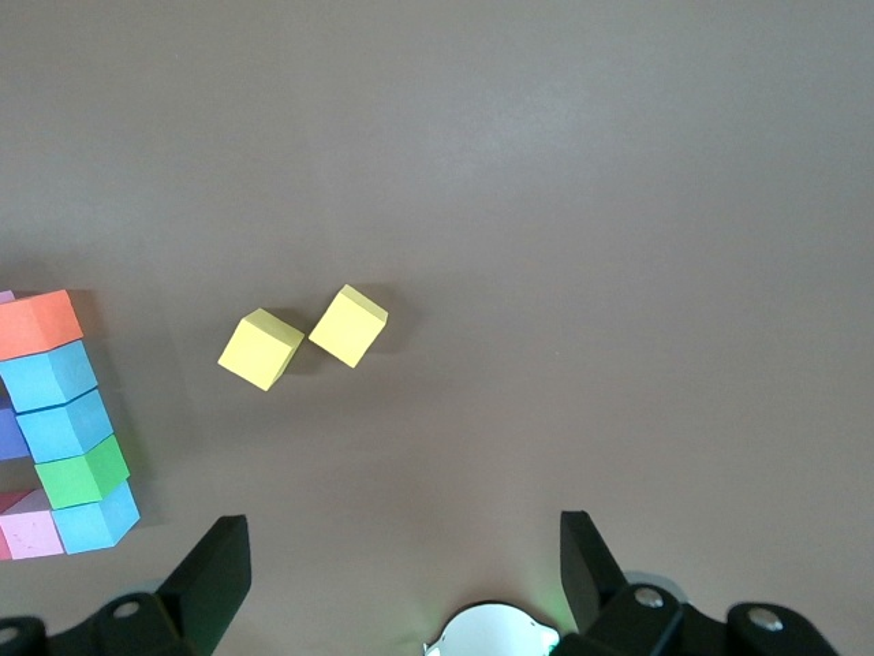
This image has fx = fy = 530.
- Getting the green cube at (x=83, y=479) to the yellow cube at (x=260, y=351) means moving it which way on screen, right or left? Format: JSON
- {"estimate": "right"}
- In the image, does the green cube at (x=83, y=479) appear up or down from the yellow cube at (x=260, y=351)? Format: JSON
- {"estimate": "down"}
- Which horizontal direction in the frame leads the orange block at (x=37, y=324) to the yellow cube at (x=260, y=351)? Format: JSON
- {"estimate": "right"}
